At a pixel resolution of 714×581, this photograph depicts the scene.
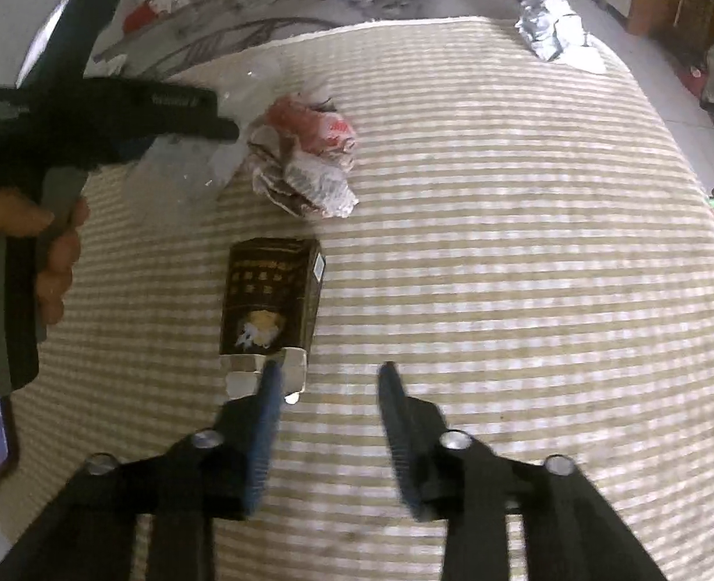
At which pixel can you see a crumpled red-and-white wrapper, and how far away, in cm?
(307,166), 17.5 cm

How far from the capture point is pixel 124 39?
0.507 m

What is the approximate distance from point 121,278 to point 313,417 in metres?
0.184

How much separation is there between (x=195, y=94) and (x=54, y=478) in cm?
29.9

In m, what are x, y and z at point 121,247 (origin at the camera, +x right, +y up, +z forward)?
(-0.190, 0.035, 0.244)

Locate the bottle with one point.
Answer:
[186,171]

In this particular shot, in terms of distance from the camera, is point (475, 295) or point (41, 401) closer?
point (475, 295)

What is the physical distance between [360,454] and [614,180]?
0.765ft

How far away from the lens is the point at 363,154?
230 millimetres

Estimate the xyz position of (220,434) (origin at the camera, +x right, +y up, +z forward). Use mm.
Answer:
(-33, -36, 79)

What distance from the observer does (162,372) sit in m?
0.197

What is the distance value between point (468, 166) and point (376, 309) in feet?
0.361

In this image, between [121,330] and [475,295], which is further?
[121,330]

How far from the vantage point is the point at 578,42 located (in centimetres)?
20.1

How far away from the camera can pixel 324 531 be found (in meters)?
0.149

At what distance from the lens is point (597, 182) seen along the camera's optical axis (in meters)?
0.191

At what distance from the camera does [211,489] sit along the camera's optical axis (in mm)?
63

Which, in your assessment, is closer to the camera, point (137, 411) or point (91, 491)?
point (91, 491)

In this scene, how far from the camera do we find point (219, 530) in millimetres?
156

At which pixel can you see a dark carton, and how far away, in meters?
[273, 295], 0.173 meters
